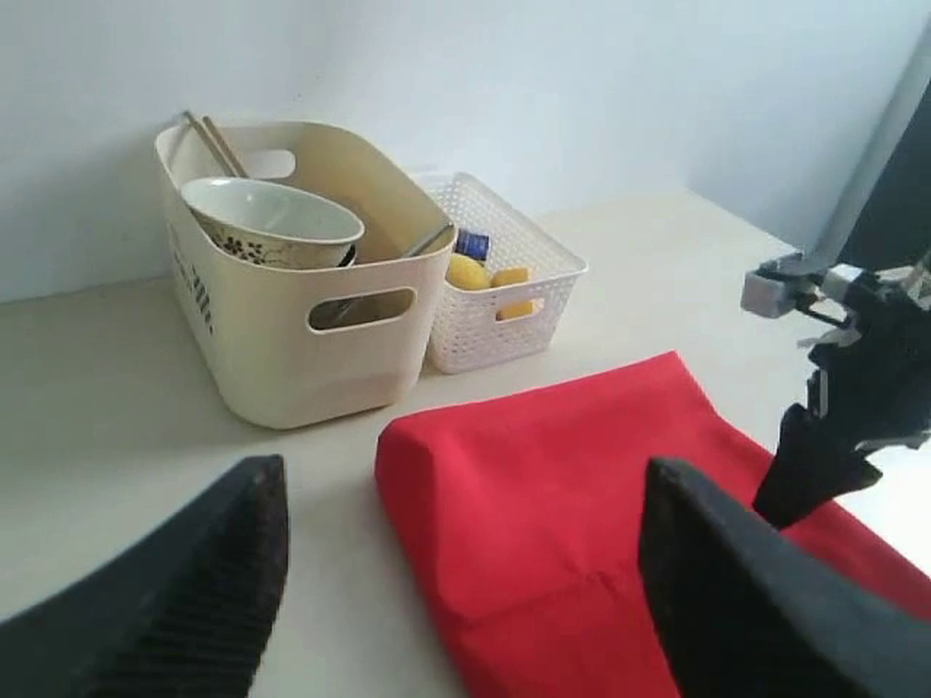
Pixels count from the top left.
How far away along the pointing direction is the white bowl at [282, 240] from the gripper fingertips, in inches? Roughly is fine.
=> Approx. 14 inches.
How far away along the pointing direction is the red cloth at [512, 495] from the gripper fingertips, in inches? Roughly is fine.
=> Approx. 13 inches.
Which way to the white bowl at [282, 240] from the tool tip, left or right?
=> left
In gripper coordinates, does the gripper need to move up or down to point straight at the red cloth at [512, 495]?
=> Down.
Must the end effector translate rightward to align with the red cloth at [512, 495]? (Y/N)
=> Y
